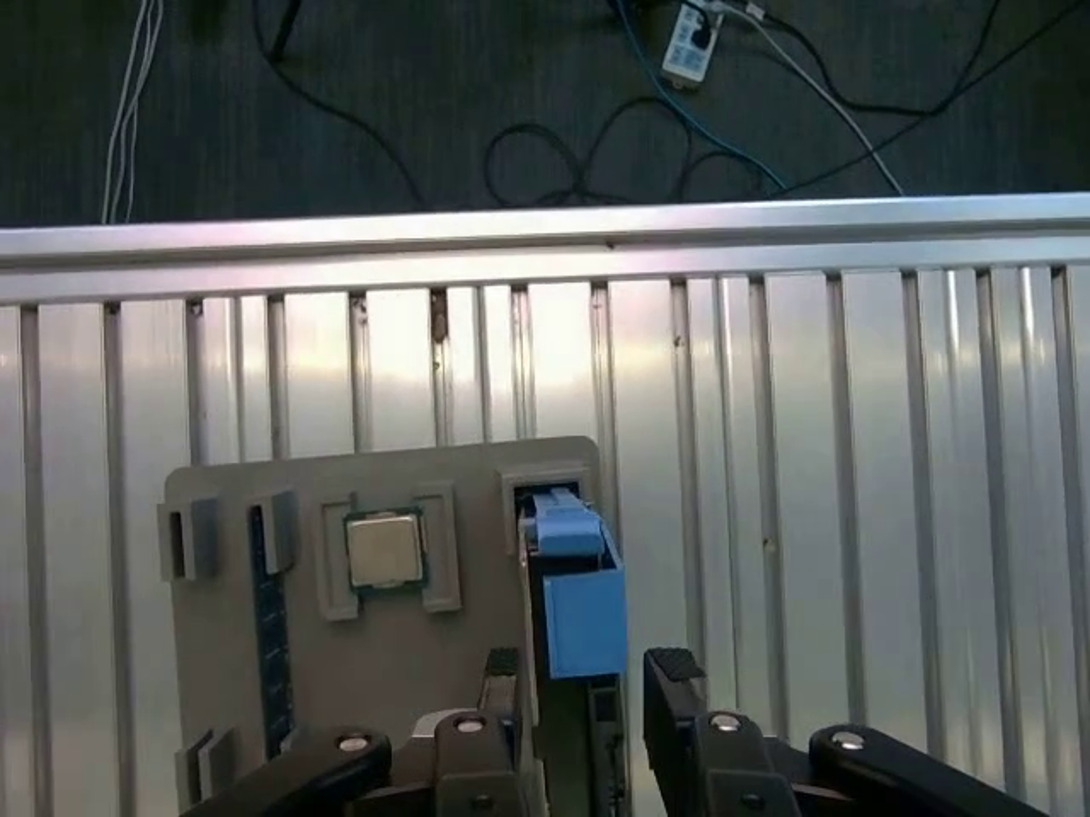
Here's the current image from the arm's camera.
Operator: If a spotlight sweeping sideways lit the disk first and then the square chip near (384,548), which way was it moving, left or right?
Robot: Left.
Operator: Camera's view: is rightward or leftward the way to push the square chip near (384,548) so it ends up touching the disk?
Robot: Rightward.
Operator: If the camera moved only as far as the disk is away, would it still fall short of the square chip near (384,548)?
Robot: Yes.
